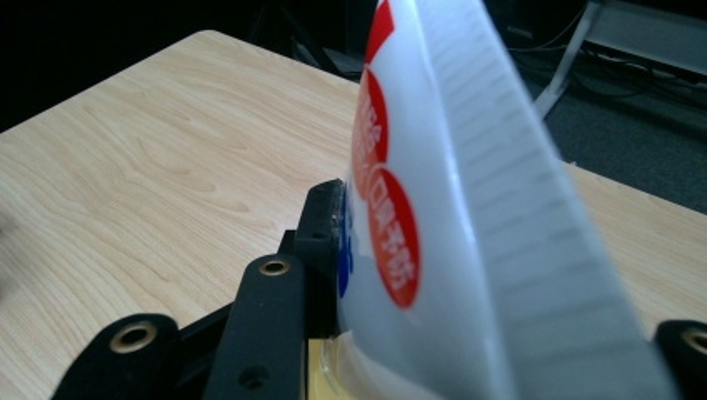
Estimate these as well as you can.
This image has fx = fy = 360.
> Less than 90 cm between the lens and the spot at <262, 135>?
Yes
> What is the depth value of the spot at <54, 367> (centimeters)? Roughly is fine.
27 cm
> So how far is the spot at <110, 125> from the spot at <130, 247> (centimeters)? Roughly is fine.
20 cm
